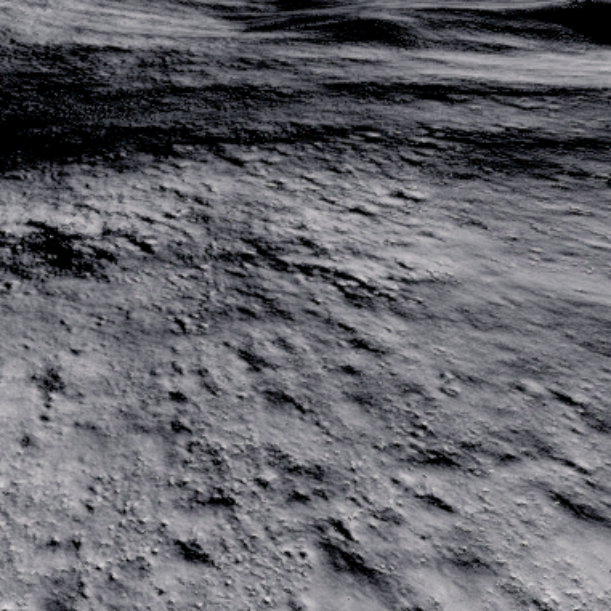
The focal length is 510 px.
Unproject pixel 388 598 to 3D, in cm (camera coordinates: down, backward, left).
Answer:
(420, -749, -116)

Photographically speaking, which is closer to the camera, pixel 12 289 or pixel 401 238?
pixel 12 289

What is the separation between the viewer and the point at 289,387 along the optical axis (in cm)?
1194

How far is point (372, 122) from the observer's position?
125ft

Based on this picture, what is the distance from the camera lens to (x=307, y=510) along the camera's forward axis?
29.0ft

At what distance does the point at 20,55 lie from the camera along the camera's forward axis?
62.9 m

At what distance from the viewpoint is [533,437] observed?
34.8 ft

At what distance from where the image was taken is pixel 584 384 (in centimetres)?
1222

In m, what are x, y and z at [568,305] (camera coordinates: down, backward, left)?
(-0.01, -15.61, -7.62)

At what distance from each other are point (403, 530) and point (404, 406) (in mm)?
3231

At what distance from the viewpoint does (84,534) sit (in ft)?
27.1

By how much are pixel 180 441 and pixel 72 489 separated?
2144 mm

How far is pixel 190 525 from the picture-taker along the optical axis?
848 centimetres

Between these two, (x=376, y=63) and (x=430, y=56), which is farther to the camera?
(x=430, y=56)

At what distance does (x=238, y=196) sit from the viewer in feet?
82.7

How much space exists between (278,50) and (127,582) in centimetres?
7537

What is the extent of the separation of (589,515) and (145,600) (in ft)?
23.8

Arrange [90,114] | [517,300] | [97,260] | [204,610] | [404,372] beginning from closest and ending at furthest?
[204,610] → [404,372] → [517,300] → [97,260] → [90,114]

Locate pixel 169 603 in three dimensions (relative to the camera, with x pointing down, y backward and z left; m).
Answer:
(4.28, -7.28, 1.98)

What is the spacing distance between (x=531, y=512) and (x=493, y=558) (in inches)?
50.7

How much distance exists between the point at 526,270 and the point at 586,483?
9.61 metres

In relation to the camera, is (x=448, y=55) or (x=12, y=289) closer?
(x=12, y=289)

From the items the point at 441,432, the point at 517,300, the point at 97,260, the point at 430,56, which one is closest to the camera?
the point at 441,432
